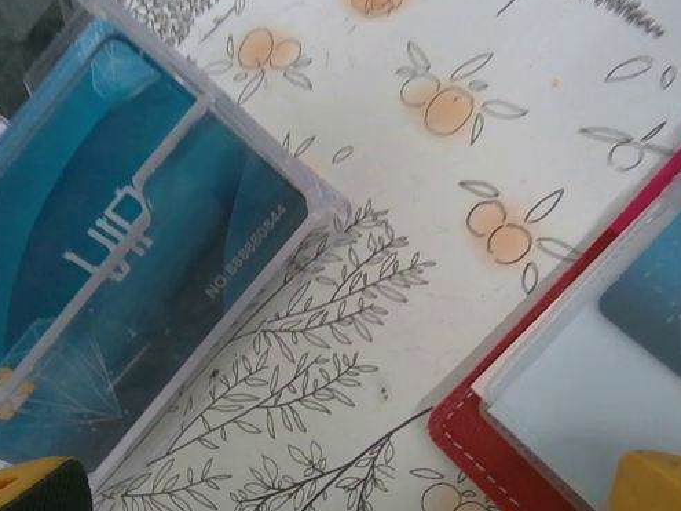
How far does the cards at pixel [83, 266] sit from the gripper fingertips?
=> It measures 0.070 meters.
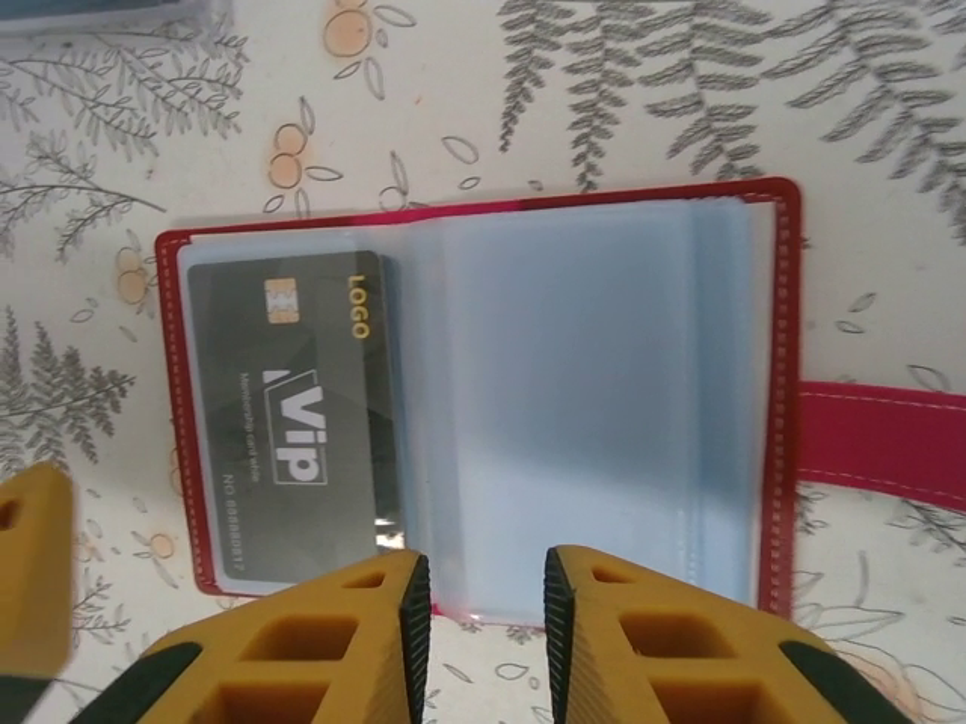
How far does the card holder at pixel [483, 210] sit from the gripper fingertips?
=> It measures 0.084 meters.
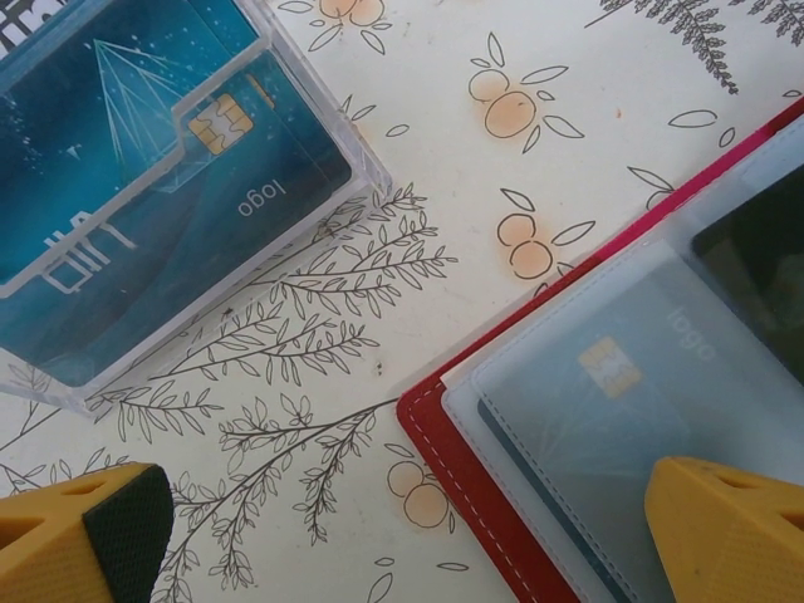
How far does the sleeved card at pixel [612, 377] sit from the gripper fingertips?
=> It measures 0.047 meters.
